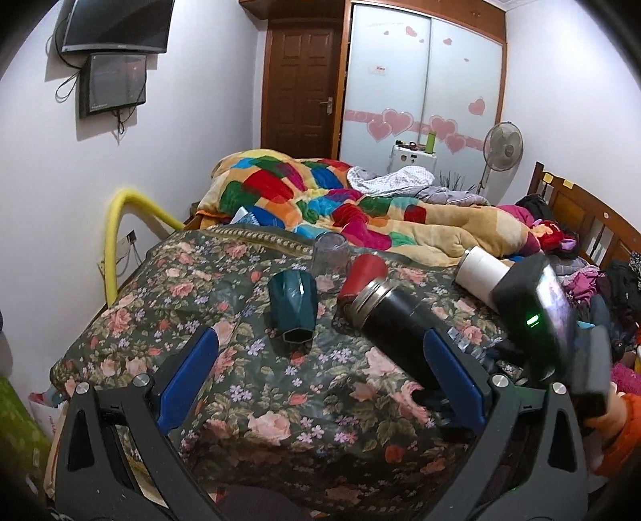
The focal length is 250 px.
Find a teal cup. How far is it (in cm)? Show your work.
Position in the image: (292, 288)
Opposite edges: (290, 270), (298, 343)
Span in pixels = sqrt((298 - 290)**2 + (343 - 270)**2) = 73 px
True span ~ 10.1 cm
Distance from the camera = focal length * true span / span in pixels = 250 * 10.1 / 73 = 34.6 cm
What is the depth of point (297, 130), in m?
2.561
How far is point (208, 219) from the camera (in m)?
0.824
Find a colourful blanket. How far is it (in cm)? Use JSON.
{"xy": [305, 198], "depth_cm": 91.0}
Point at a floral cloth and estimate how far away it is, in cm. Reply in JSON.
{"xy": [323, 424], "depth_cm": 23.3}
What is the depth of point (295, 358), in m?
0.307
